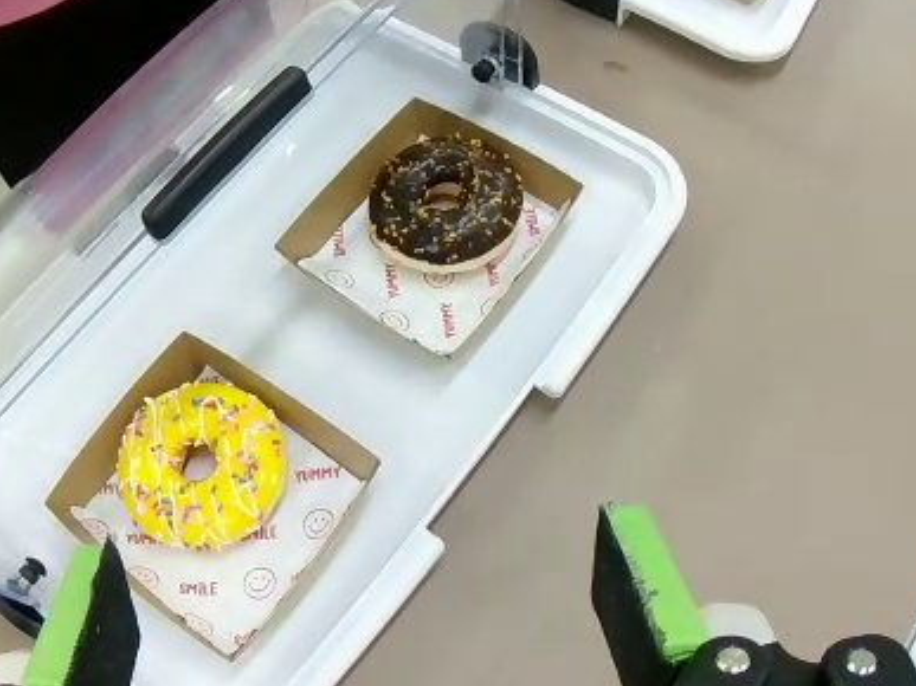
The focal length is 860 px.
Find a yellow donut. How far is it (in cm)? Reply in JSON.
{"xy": [214, 512], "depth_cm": 43.5}
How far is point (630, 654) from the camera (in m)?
0.113
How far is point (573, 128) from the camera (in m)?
0.534
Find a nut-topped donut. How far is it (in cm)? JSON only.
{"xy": [446, 197], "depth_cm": 52.8}
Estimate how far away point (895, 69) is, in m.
0.547
